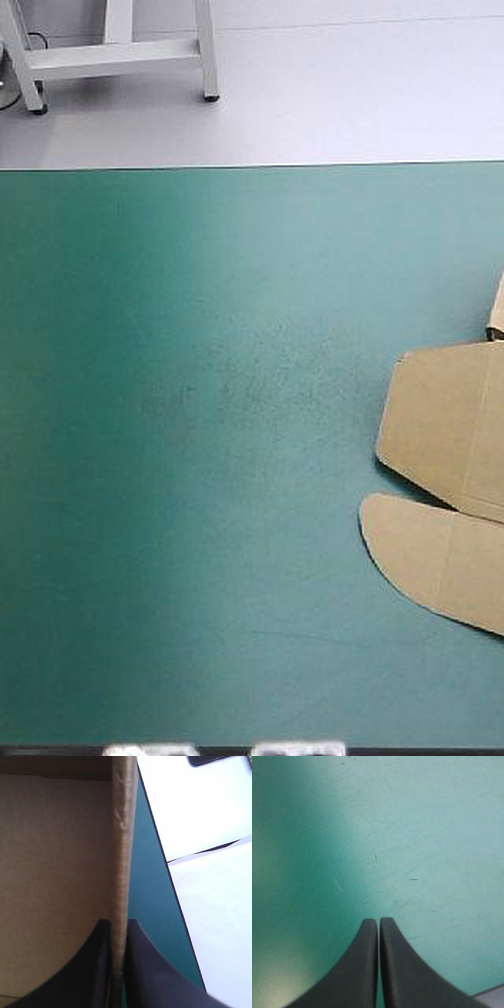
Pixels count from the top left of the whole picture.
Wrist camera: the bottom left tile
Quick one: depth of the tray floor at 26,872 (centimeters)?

I'd estimate 17.7 centimeters.

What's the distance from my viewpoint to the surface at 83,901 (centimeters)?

It's about 17.9 centimeters away.

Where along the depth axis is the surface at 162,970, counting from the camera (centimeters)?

The surface at 162,970 sits about 8.0 centimeters away.

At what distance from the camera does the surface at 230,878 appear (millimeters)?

I'd estimate 410 millimeters.

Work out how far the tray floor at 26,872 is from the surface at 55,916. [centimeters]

approx 3.7 centimeters

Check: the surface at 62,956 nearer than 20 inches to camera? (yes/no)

Yes.

